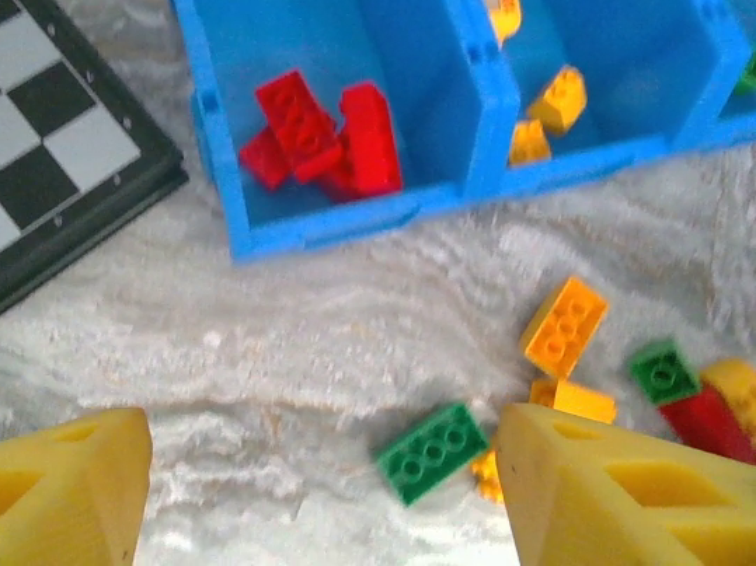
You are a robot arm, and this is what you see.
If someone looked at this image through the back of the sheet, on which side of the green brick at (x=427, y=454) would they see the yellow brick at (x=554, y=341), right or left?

left

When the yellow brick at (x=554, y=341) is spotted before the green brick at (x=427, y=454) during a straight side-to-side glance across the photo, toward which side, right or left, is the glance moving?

left

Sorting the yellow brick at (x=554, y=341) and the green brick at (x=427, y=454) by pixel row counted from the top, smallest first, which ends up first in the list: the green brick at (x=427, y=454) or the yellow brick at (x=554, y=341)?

the yellow brick

